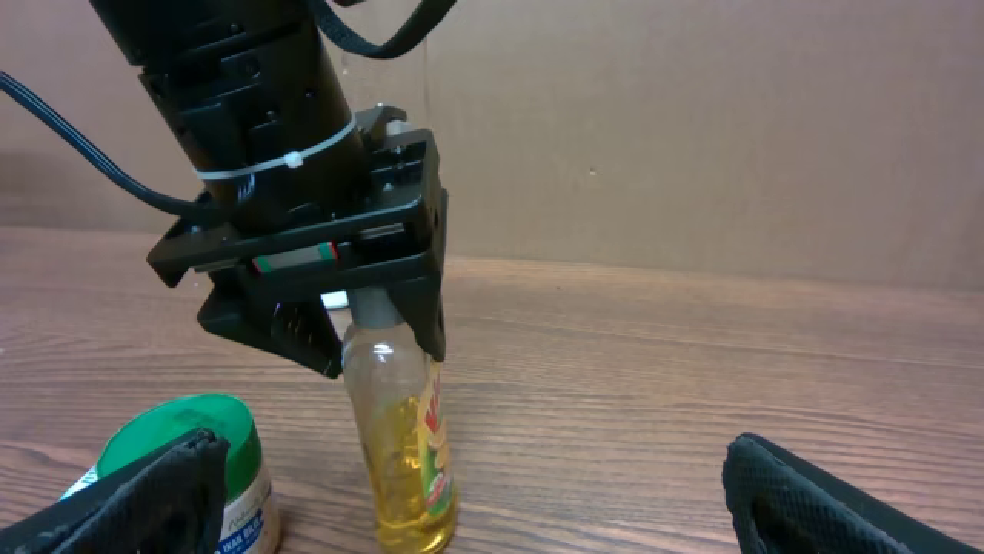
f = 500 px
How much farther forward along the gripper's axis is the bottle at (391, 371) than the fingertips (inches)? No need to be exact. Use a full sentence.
The approach-axis offset between the TCP and the bottle at (391, 371) is 4 inches.

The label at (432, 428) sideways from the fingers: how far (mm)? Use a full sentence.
The lateral shift required before the jaws line up with the label at (432, 428) is 27 millimetres left.

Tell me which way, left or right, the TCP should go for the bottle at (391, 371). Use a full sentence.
For alignment with the bottle at (391, 371), the direction of travel is left.

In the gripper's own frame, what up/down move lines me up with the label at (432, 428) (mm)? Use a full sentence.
The gripper's vertical error to the label at (432, 428), expressed in its own frame, is 98 millimetres down.

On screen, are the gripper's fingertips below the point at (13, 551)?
No.

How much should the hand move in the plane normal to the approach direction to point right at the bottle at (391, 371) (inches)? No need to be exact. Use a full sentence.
The alignment correction needed for the bottle at (391, 371) in gripper coordinates is 2 inches left and 2 inches down.

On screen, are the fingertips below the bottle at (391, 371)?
Yes.

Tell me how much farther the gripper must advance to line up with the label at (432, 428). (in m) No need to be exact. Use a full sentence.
For the fingertips to be even with the label at (432, 428), the arm must advance 0.12 metres.

